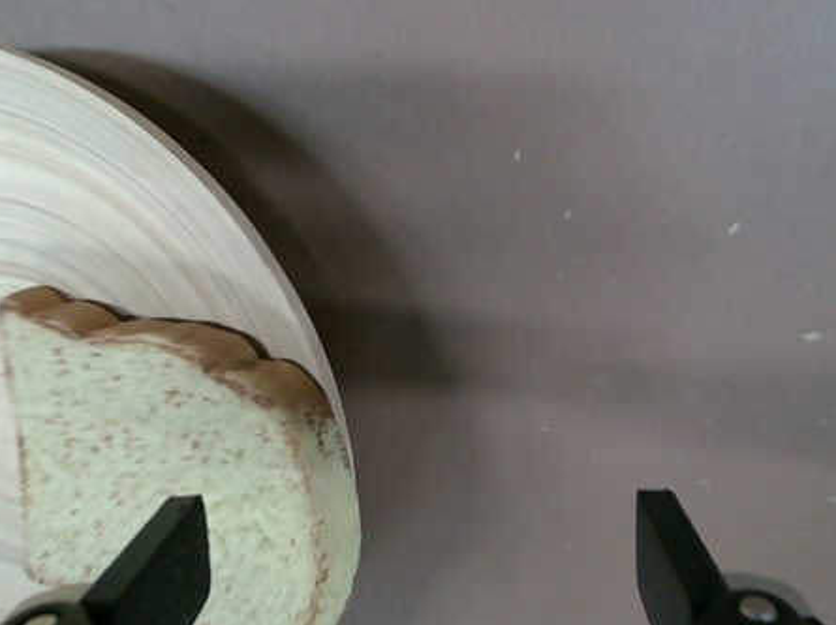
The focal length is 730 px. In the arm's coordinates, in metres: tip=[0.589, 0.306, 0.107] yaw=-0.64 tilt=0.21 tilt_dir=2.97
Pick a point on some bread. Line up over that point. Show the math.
Bread: pixel (138, 411)
Going straight down, the gripper lands at: (488, 352)
Gap right in the picture ≈ -0.112 m
Gap up in the picture ≈ -0.014 m
Picture right, in the arm's axes = (cos(yaw), sin(yaw)) = (cos(-0.64), sin(-0.64)) = (0.802, -0.597)
Picture up, in the arm's axes = (-sin(yaw), cos(yaw)) = (0.597, 0.802)
Move = gap right · picture right + gap up · picture up = -0.112 · (0.802, -0.597) + (-0.014) · (0.597, 0.802) = (-0.098, 0.056) m
Target = tip + move = (0.589, 0.306) + (-0.098, 0.056) = (0.491, 0.362) m
Length of the move = √((-0.098)² + 0.056²) = 0.113 m
Lined up already (within 0.02 m)? 0.113 ≥ 0.02, so no
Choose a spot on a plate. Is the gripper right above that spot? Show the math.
Plate: pixel (12, 177)
Going straight down, the gripper lands at: (488, 352)
Gap right in the picture ≈ -0.161 m
Gap up in the picture ≈ 0.064 m
Picture right, in the arm's axes = (cos(yaw), sin(yaw)) = (cos(-0.64), sin(-0.64)) = (0.802, -0.597)
Picture up, in the arm's axes = (-sin(yaw), cos(yaw)) = (0.597, 0.802)
Move = gap right · picture right + gap up · picture up = -0.161 · (0.802, -0.597) + 0.064 · (0.597, 0.802) = (-0.091, 0.147) m
Target = tip + move = (0.589, 0.306) + (-0.091, 0.147) = (0.498, 0.453) m
Length of the move = √((-0.091)² + 0.147²) = 0.173 m
Lined up (within 0.02 m)? 0.173 ≥ 0.02, so no
